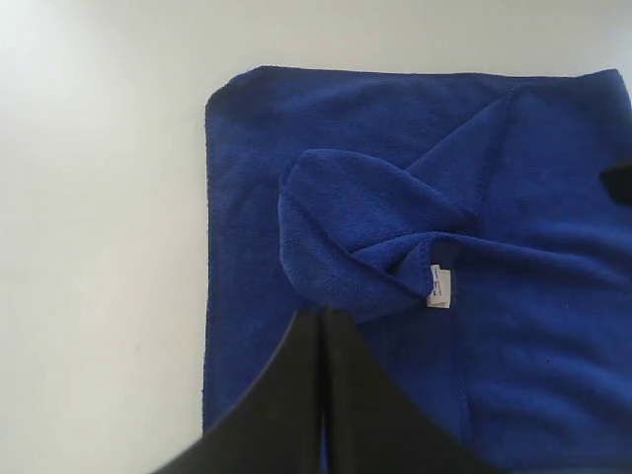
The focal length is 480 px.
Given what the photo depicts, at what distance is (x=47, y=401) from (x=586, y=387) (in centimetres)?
32.7

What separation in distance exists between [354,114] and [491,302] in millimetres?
162

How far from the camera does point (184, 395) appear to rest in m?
0.299

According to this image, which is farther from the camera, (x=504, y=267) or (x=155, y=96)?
(x=155, y=96)

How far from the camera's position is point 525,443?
287 millimetres

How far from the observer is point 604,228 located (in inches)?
13.20

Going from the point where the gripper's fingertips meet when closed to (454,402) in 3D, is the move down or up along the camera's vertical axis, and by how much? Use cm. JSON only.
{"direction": "down", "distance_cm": 7.7}

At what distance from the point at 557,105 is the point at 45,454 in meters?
0.419

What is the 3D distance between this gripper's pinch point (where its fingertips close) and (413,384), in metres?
0.191

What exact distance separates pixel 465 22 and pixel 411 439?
42.0 centimetres

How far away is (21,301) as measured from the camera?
307mm

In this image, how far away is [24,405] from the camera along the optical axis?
0.288m

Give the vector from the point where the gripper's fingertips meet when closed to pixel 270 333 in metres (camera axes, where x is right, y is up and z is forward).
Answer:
(-0.029, -0.042, 0.184)

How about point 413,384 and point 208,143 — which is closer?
point 413,384

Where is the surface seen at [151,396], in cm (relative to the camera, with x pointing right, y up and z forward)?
(-9.9, -11.0, 29.7)

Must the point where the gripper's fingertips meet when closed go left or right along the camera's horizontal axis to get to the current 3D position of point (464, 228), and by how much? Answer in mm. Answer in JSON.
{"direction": "right", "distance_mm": 97}

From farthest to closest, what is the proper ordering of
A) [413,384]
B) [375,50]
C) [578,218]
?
[375,50] → [578,218] → [413,384]

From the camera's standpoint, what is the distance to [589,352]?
0.307 metres

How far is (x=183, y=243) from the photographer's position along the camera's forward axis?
331 millimetres

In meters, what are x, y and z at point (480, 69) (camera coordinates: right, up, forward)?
(0.137, 0.120, 0.404)

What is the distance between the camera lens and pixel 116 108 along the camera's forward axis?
35.9 cm

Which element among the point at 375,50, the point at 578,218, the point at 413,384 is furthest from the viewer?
the point at 375,50

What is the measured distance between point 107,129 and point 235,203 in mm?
111

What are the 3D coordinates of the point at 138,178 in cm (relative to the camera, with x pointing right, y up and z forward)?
(-12.3, 2.6, 34.3)

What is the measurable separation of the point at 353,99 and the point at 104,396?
25.7 centimetres

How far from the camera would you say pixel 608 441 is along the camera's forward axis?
299 millimetres
